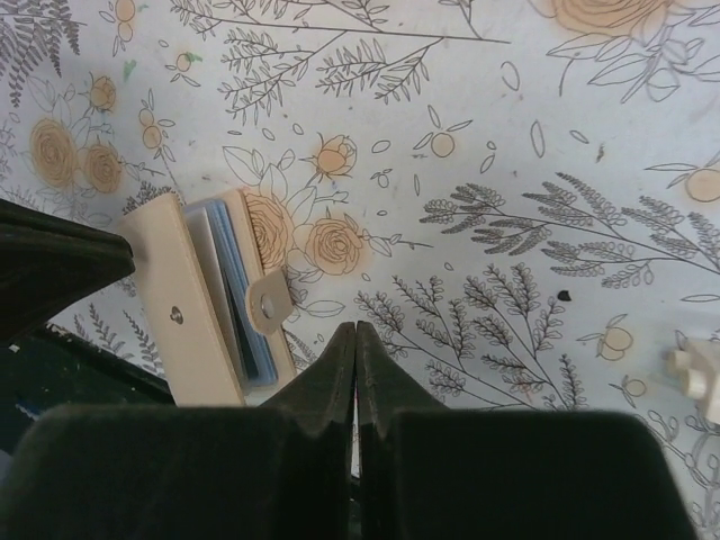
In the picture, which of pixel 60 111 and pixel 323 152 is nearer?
pixel 323 152

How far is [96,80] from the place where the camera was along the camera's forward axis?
0.232 metres

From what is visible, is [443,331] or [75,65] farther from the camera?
[75,65]

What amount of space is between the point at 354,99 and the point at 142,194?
13.2 cm

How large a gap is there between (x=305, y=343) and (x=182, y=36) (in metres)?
0.158

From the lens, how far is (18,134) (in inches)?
10.44

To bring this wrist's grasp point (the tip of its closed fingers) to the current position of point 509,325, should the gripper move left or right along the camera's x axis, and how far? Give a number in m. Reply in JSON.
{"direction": "right", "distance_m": 0.062}

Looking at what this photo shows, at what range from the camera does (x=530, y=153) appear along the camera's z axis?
6.35 inches

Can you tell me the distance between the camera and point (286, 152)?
0.654 ft

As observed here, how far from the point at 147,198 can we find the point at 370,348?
0.179m

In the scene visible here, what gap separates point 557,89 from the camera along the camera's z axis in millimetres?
153

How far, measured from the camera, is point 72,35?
0.758 ft

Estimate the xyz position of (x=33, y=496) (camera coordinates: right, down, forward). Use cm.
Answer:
(-2.2, 1.5, 2.9)

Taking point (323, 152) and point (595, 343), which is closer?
point (595, 343)

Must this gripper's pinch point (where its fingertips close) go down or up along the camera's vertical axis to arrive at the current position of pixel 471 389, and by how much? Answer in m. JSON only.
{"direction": "down", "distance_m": 0.030}

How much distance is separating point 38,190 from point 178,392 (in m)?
0.159

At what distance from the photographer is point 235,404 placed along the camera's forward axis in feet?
0.653

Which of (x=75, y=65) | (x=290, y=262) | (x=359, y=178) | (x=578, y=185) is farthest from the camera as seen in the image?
(x=75, y=65)

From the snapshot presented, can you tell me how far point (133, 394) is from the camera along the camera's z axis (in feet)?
0.942

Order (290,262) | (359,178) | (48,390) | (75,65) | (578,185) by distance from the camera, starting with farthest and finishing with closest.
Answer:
(48,390), (75,65), (290,262), (359,178), (578,185)

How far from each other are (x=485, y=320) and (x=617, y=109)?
0.089m

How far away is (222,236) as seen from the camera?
21.0cm

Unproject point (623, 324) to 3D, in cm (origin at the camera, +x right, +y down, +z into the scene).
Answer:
(9.8, 1.9, 16.2)

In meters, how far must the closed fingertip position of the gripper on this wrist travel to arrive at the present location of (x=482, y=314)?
0.061

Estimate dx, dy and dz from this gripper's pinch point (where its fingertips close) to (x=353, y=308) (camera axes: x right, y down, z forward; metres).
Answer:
(-0.002, -0.004, 0.056)

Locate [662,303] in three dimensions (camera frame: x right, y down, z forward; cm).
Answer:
(10.8, 1.0, 15.6)

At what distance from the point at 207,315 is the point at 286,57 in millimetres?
116
